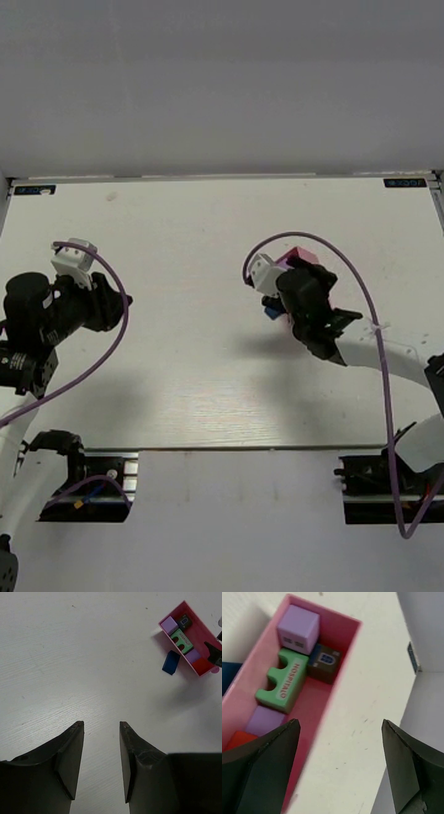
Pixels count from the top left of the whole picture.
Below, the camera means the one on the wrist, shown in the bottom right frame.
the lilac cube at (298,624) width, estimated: 4 cm
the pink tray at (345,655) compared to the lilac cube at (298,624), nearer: The lilac cube
